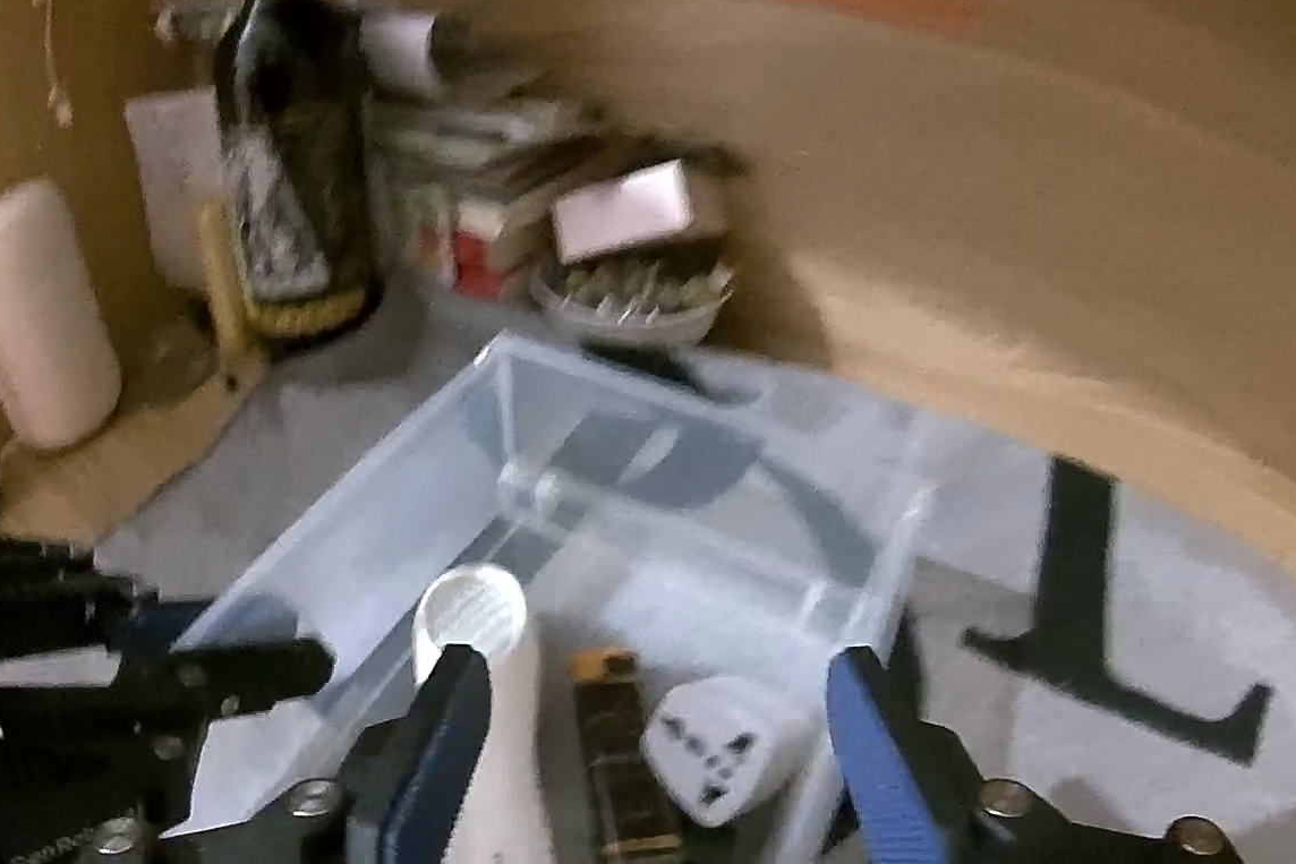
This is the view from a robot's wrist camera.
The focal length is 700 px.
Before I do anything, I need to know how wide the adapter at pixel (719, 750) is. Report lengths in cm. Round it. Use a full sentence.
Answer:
From the image, the width of the adapter at pixel (719, 750) is estimated at 4 centimetres.
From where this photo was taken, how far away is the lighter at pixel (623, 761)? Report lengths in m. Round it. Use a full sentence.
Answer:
From the viewpoint of this photo, the lighter at pixel (623, 761) is 0.20 metres away.
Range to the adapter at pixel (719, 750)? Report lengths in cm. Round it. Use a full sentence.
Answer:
Relative to the camera, the adapter at pixel (719, 750) sits at a depth of 18 centimetres.
